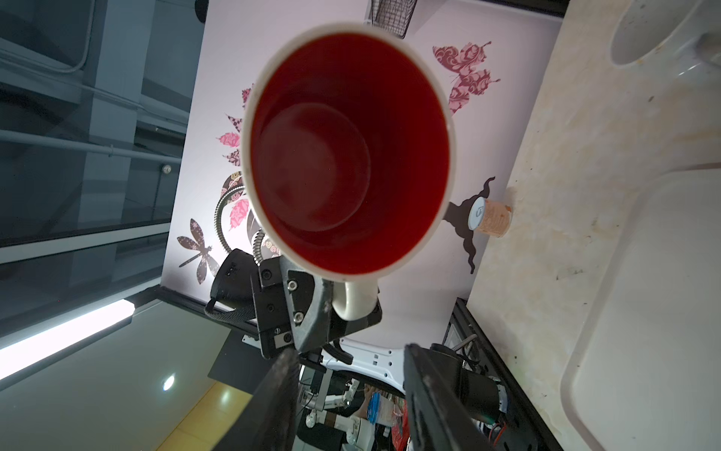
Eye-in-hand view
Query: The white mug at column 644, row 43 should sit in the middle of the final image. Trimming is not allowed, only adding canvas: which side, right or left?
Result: Right
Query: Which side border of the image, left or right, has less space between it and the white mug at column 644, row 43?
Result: Right
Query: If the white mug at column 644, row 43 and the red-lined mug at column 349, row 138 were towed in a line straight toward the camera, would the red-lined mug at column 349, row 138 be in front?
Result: Yes
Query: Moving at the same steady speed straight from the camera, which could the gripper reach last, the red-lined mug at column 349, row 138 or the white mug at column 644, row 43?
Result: The white mug
